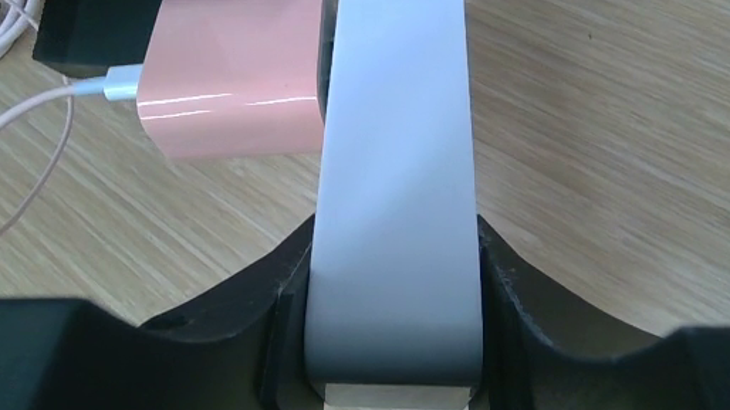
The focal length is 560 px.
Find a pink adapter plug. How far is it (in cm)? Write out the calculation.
Location: (237, 63)
Edges: (139, 78), (328, 67)
Size in the image = sqrt((328 - 139)^2 + (78 - 67)^2) = 189 px
Real size: about 4.3 cm
Depth = focal length * real size / size in the image = 560 * 4.3 / 189 = 12.7 cm
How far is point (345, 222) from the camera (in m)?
0.104
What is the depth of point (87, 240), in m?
0.365
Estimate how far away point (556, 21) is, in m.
0.277
